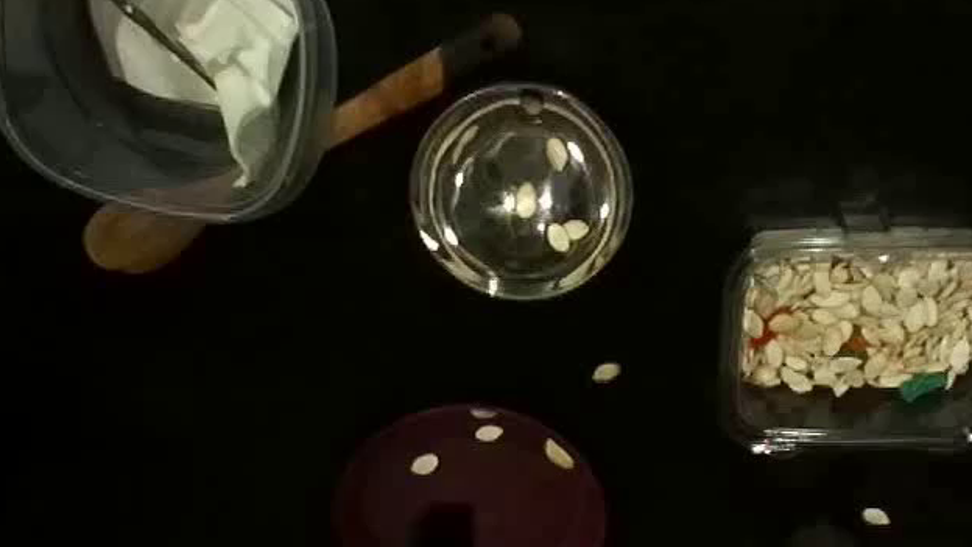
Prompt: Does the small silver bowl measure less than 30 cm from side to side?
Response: yes

